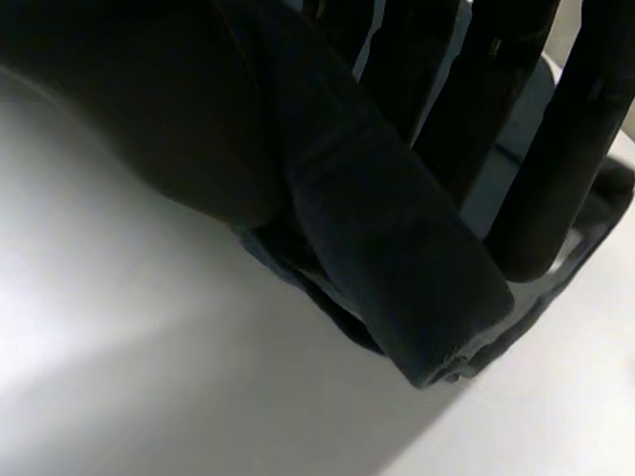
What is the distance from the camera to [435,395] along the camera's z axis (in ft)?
0.823

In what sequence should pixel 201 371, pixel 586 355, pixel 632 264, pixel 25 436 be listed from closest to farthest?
pixel 25 436 → pixel 201 371 → pixel 586 355 → pixel 632 264

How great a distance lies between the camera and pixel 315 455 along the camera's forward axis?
0.207 metres

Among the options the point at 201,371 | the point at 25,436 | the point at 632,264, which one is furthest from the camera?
the point at 632,264

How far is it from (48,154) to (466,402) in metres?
0.205

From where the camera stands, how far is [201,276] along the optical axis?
233mm

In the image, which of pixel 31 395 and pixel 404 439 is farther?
pixel 404 439

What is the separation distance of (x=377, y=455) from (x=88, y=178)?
158 millimetres

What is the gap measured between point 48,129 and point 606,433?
29.8 centimetres

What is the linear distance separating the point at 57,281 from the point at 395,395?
13.7 centimetres

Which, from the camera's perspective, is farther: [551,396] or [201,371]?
[551,396]

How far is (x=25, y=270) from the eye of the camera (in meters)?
0.203

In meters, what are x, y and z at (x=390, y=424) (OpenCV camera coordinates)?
(0.030, 0.075, 0.230)

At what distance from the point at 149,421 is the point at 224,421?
0.026 metres

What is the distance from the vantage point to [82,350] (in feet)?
0.636

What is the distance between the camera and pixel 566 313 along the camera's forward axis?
33.7 cm

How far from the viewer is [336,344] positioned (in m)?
0.243

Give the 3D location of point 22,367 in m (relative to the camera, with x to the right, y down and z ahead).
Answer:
(-0.091, 0.040, 0.182)

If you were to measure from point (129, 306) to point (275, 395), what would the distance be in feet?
0.202

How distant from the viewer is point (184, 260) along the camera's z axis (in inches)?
9.23

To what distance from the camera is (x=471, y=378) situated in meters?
0.265

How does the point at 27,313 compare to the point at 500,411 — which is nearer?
the point at 27,313

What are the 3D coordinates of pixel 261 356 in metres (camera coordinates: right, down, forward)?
(-0.021, 0.045, 0.223)
